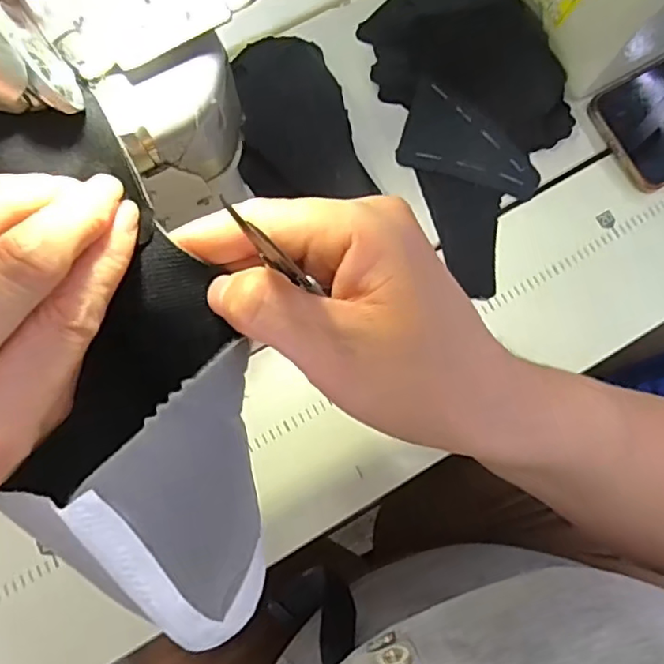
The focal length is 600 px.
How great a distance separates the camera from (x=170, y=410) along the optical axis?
7.24 inches

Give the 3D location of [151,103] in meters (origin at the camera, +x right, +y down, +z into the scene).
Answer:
(-0.062, -0.080, 0.206)

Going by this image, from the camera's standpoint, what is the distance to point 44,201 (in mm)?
176

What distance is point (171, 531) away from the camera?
0.200 m

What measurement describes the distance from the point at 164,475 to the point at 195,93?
13.1 cm

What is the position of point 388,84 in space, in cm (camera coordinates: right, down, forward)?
(3.7, -16.5, 38.7)

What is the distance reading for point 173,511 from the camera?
199 millimetres

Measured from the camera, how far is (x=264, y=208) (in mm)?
193

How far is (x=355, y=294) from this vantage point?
187 millimetres

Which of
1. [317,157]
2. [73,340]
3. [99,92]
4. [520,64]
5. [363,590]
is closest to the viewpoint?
[73,340]

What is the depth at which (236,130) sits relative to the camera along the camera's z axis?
0.857 feet

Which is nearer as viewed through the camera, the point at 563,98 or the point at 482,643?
the point at 482,643

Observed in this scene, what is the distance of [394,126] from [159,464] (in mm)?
283

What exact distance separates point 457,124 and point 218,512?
0.295m

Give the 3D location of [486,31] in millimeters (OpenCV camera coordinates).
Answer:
(99, -193, 369)

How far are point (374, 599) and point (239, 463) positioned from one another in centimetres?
25.1

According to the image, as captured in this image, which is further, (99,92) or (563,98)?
(563,98)

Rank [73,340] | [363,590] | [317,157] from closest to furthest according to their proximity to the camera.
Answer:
[73,340]
[317,157]
[363,590]

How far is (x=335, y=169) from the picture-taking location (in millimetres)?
340

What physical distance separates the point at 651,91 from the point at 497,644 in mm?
522

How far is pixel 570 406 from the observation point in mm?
218

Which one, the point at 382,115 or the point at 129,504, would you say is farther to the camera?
the point at 382,115

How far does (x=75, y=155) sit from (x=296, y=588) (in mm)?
386
